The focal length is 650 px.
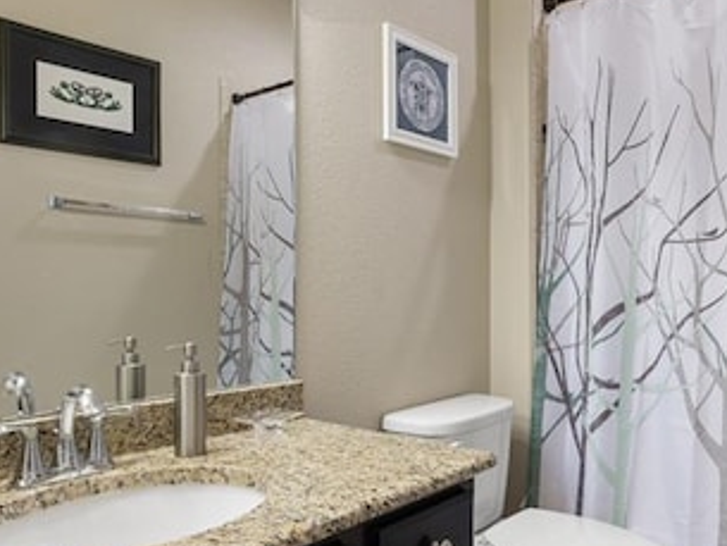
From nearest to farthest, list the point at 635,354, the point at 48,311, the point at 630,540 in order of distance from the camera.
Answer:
the point at 48,311
the point at 630,540
the point at 635,354

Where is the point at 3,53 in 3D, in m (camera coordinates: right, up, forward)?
(-0.56, 0.35, 1.14)

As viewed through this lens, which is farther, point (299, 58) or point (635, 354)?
point (635, 354)

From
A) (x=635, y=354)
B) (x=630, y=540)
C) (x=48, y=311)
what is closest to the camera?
(x=48, y=311)

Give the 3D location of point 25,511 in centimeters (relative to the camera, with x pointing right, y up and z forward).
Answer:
(-46, -33, 97)

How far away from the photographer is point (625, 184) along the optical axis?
6.08 feet

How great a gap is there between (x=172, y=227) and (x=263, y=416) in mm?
427

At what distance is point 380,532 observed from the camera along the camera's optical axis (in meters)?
0.93

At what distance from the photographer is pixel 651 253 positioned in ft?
5.86

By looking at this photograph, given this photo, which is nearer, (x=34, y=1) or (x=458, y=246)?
(x=34, y=1)

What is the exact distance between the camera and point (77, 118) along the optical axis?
123 cm

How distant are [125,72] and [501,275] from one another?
4.17 feet

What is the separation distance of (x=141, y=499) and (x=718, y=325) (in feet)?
4.78

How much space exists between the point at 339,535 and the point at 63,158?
2.63ft

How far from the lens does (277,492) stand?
3.18 feet

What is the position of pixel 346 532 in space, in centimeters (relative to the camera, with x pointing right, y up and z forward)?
(-2, -36, 90)

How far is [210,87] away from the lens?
1.40 meters

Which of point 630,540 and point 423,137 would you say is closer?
point 630,540

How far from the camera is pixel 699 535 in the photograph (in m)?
1.67

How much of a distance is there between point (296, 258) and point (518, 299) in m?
0.86

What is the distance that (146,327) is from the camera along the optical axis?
130 cm

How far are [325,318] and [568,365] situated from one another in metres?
0.84

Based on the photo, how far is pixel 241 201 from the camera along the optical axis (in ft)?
4.74
